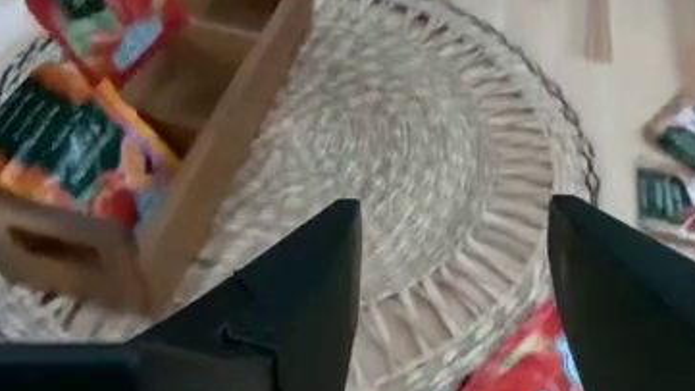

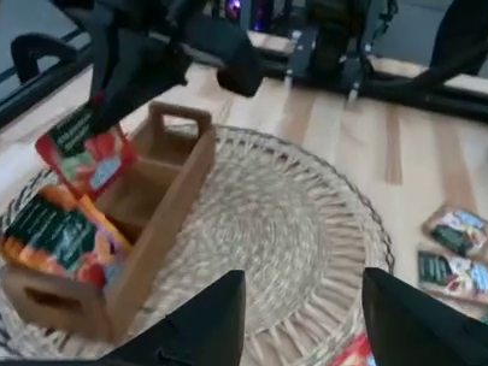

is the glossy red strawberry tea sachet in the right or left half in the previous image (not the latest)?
Left
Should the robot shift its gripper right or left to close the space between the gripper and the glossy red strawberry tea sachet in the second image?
Left
